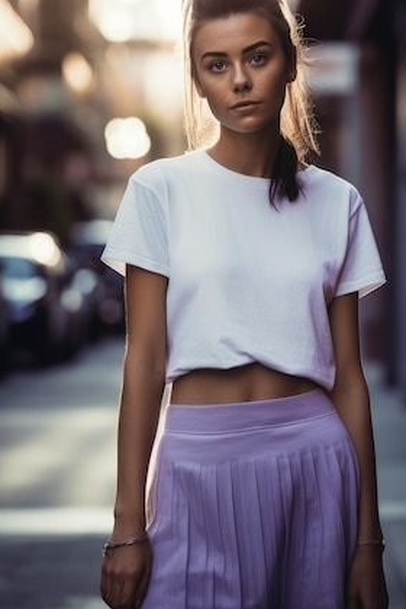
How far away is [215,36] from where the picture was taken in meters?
3.19

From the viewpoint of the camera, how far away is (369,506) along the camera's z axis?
3234 millimetres

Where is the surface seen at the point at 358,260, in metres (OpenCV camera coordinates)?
(0.30, -0.09, 3.30)

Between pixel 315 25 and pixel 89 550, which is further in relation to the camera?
pixel 315 25

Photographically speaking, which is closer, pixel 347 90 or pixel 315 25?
pixel 315 25

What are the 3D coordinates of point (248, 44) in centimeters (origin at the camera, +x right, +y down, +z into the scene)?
(9, -49, 318)

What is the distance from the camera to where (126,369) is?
3.12m

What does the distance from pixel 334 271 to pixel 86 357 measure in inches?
923

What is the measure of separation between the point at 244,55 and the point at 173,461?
0.77m

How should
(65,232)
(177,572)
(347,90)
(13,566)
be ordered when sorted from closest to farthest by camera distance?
(177,572)
(13,566)
(347,90)
(65,232)

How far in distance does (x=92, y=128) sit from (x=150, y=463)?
7675cm

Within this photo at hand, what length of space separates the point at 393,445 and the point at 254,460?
959 cm

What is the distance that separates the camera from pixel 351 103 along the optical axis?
25627mm

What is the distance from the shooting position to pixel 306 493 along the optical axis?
10.4 ft

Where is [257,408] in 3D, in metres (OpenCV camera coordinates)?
(0.10, 0.19, 3.11)

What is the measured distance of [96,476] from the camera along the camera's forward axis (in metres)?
11.2

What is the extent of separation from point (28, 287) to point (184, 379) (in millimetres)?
20273

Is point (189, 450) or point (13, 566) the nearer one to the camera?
point (189, 450)

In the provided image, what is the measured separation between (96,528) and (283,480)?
5.85 metres

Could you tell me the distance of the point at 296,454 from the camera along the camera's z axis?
10.3ft

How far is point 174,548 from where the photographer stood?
3.10 m

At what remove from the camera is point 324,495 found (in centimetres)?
317

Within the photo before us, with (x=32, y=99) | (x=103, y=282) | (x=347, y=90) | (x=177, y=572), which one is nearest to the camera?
(x=177, y=572)
